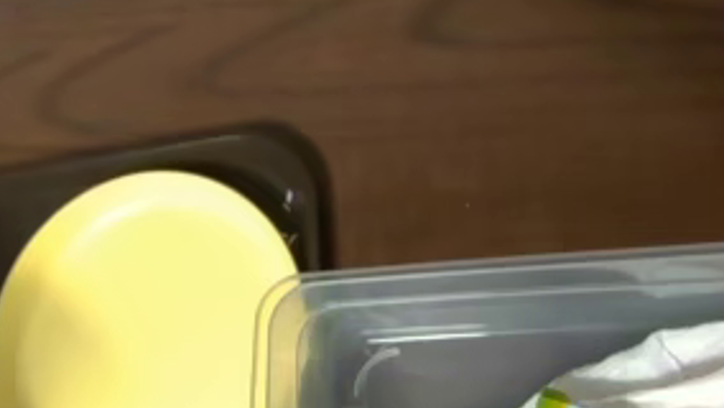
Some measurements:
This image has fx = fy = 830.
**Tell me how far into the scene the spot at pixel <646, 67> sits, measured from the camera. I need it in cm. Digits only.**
43.1

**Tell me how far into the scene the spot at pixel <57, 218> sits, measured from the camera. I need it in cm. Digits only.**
45.7

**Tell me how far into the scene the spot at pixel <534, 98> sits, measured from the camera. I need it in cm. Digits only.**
43.9

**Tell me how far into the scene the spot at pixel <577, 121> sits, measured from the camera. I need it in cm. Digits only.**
43.0

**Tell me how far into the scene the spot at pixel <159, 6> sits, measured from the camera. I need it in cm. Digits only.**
51.3

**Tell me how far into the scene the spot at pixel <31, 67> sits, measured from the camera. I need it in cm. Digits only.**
52.2

